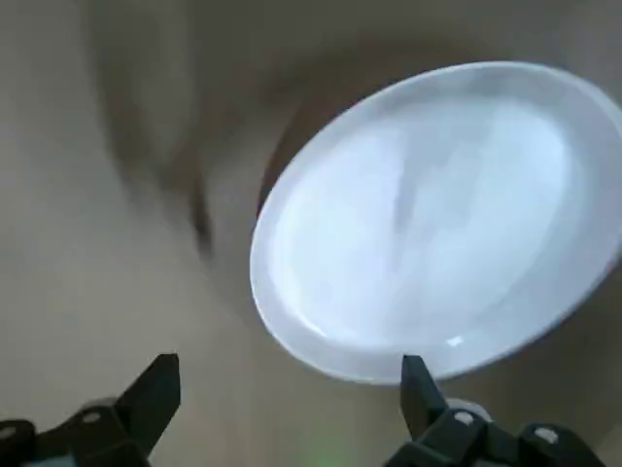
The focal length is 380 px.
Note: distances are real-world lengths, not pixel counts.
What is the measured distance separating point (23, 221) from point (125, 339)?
0.087m

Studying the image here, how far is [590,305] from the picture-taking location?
0.258 metres

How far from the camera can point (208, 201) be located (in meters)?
0.178

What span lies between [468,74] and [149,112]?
127 mm

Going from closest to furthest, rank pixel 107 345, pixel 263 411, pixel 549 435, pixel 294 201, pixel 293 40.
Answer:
pixel 549 435, pixel 293 40, pixel 294 201, pixel 107 345, pixel 263 411

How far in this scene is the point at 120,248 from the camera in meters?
0.186

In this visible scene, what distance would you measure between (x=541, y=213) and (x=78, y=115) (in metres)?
0.224

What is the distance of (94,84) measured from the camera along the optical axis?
14.3 cm

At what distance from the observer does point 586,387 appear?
321mm

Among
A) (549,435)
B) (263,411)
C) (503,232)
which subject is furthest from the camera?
(263,411)

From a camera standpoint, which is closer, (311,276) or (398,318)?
(311,276)

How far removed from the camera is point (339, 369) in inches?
9.08

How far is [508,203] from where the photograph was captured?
193 mm

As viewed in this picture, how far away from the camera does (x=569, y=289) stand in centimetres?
21.5

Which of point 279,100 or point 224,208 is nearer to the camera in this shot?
point 279,100

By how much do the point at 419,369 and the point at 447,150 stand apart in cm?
10.0

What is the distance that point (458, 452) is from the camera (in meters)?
0.080

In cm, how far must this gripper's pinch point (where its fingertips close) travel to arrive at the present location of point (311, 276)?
5.7

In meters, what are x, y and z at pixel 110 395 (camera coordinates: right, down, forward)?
(-0.135, 0.104, 0.249)

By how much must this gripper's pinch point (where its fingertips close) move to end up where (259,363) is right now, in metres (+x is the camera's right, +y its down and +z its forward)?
(-0.027, 0.032, 0.094)

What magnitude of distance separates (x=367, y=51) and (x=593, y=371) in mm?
320

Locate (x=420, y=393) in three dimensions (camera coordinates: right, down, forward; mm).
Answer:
(32, 46, 112)

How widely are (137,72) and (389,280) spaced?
15.7cm

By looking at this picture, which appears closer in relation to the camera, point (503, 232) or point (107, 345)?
point (503, 232)

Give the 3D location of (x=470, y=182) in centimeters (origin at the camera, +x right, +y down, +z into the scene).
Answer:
(7.7, -2.8, 18.4)

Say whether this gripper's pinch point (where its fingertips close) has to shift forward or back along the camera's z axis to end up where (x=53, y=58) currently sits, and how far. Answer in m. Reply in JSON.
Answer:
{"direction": "back", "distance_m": 0.019}

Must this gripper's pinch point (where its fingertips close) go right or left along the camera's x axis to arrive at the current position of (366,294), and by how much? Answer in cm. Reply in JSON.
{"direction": "right", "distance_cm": 3.9}
